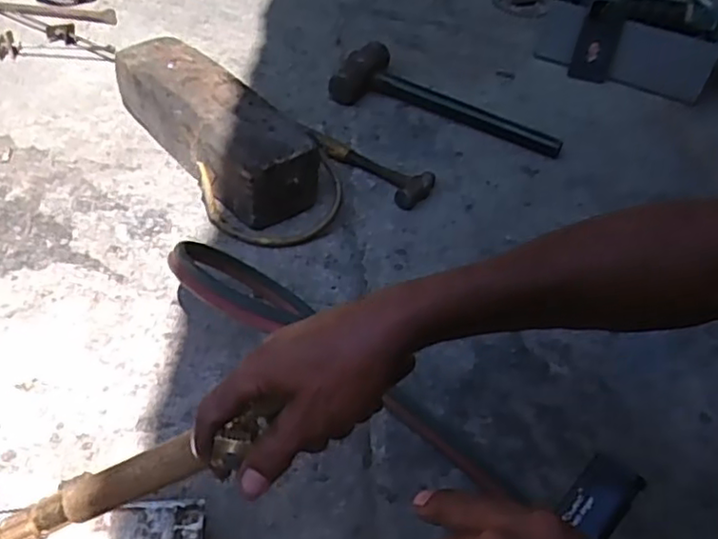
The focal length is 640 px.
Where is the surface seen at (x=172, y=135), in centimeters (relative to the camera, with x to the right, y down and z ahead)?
(-29.3, -21.0, 100.9)

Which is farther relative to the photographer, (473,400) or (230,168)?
(230,168)

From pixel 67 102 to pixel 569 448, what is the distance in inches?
39.18

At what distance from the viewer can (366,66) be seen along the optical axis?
1.202m

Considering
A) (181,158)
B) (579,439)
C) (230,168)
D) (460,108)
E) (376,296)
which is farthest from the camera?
(460,108)

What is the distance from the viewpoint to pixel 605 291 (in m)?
0.388

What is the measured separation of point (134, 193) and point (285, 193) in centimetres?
24.5

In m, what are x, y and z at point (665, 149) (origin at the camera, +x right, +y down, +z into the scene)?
(0.570, -0.222, 1.196)

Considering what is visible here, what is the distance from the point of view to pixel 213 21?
1386mm

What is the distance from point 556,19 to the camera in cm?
134.6

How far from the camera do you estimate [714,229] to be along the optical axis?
1.251 ft

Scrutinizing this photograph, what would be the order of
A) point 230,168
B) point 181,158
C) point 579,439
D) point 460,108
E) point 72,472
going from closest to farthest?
1. point 72,472
2. point 579,439
3. point 230,168
4. point 181,158
5. point 460,108

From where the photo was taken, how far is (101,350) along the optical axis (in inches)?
30.67

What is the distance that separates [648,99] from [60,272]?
1.129 m

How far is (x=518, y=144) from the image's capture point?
115.9cm

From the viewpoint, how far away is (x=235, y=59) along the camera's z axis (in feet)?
4.231

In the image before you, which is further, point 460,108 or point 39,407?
point 460,108

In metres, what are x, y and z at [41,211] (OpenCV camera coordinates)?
(-0.463, -0.084, 0.936)

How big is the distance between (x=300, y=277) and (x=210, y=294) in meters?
0.258

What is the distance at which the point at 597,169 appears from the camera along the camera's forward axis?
45.05 inches

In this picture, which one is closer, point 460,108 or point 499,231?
point 499,231

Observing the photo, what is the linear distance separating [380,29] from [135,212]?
0.773 m

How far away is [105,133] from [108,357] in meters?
0.471
